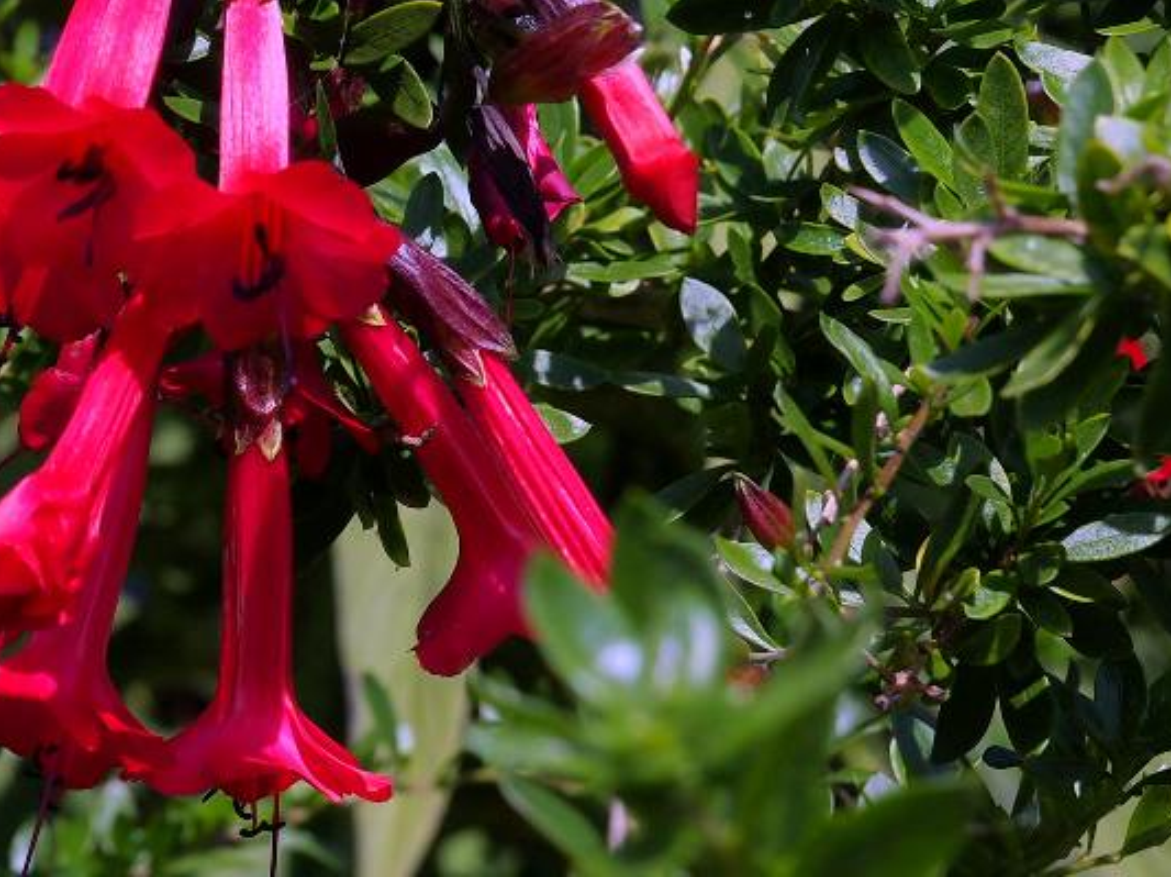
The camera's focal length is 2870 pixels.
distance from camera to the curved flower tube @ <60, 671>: 0.528 m.
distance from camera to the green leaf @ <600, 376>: 0.570 m.
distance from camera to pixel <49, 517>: 0.504 m.
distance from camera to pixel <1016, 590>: 0.517 m.
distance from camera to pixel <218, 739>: 0.523 m.
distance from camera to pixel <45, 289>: 0.515 m.
